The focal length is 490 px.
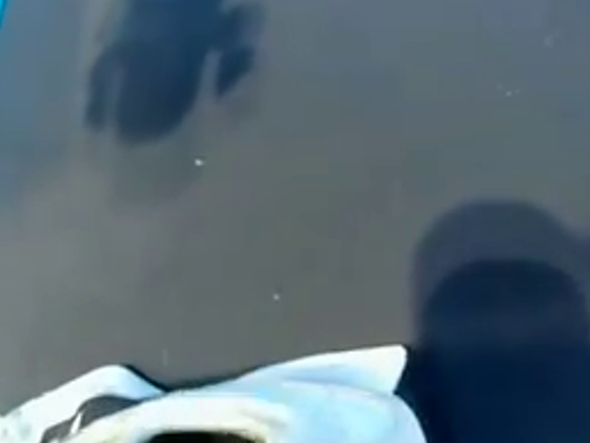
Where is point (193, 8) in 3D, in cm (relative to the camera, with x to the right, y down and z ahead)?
(-7.1, -14.3, 29.7)

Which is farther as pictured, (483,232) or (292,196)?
(292,196)

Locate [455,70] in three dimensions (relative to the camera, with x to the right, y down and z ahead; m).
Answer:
(0.073, -0.076, 0.218)

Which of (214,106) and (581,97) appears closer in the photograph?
(581,97)

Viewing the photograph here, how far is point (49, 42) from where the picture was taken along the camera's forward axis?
0.363 m

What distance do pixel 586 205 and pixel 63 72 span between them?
1.185 feet

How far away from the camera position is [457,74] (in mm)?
217

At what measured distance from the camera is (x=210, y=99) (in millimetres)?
268

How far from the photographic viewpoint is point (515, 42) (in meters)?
0.211

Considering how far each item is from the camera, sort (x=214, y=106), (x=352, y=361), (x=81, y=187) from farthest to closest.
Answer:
1. (x=81, y=187)
2. (x=214, y=106)
3. (x=352, y=361)

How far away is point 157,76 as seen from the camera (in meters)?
0.291

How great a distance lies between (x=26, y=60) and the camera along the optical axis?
372 mm

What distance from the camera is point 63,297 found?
28.1 cm

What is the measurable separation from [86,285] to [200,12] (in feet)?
0.593

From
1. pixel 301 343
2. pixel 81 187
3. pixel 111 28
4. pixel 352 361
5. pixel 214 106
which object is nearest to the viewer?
pixel 352 361

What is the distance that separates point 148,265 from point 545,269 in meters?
0.198

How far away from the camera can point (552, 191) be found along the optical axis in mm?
188

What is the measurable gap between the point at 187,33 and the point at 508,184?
8.48 inches

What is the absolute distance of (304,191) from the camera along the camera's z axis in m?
0.231

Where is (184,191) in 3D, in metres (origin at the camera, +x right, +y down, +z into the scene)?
(-0.059, -0.018, 0.258)

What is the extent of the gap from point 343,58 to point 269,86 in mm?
41

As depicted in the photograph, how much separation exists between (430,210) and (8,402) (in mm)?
308

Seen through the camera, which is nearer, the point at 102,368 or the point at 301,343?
the point at 301,343
